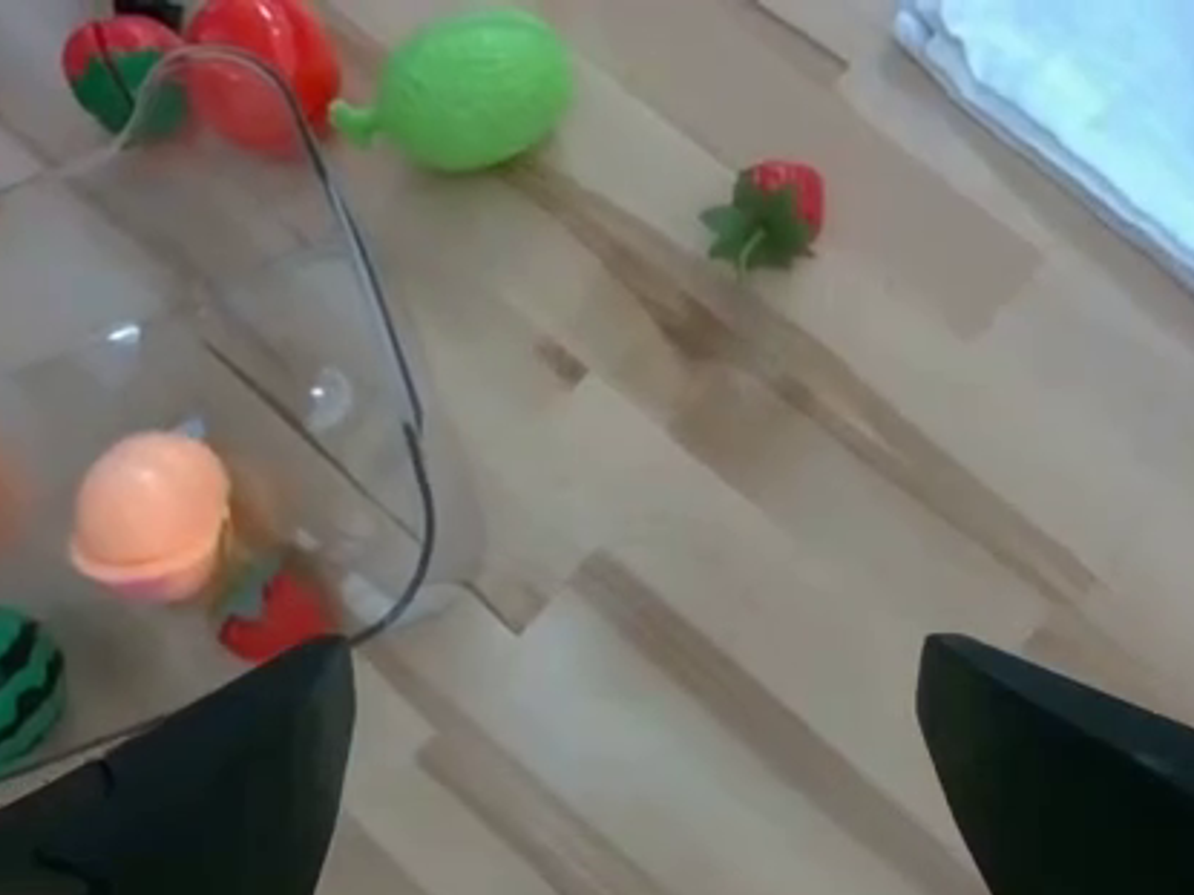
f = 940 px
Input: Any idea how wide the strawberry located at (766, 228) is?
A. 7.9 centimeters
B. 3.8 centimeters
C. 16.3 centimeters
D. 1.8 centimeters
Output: B.
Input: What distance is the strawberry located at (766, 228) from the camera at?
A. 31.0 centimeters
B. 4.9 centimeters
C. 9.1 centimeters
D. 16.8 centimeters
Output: A.
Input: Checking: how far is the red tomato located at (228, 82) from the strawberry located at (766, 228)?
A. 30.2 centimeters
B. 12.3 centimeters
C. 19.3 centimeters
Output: C.
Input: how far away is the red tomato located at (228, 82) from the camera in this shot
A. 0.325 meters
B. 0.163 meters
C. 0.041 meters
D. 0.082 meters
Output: A.
